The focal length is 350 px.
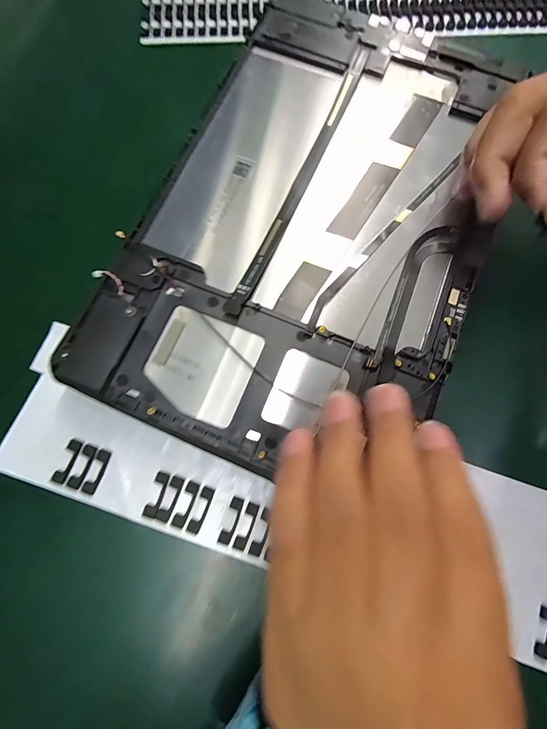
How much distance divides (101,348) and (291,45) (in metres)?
0.184

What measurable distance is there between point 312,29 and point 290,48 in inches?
0.67

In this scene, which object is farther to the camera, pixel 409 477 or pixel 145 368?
pixel 145 368

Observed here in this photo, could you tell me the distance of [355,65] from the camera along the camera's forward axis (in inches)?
7.11

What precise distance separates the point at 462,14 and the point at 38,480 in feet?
1.199

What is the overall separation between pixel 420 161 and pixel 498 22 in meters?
0.154

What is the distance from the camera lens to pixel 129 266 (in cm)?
15.2

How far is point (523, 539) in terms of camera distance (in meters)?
0.155

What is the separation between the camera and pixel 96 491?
0.153 m

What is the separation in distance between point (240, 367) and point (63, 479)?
3.65 inches

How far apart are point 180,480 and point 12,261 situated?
44.3cm

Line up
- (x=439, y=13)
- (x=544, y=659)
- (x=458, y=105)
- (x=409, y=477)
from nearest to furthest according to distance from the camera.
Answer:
(x=409, y=477) → (x=544, y=659) → (x=458, y=105) → (x=439, y=13)

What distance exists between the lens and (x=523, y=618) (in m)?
0.144

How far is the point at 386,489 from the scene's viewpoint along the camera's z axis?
0.092 metres

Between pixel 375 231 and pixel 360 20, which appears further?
pixel 360 20

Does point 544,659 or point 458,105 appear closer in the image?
point 544,659

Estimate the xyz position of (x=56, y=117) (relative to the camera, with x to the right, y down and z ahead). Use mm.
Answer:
(-259, -295, 432)

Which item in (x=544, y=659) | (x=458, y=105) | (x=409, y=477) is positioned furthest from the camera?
(x=458, y=105)

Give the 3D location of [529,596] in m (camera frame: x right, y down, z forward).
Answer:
(0.113, 0.102, 0.147)

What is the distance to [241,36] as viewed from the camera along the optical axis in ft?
0.736

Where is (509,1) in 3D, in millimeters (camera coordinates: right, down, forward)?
(160, -245, 233)

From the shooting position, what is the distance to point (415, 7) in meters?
0.229

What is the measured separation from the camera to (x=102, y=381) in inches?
5.48
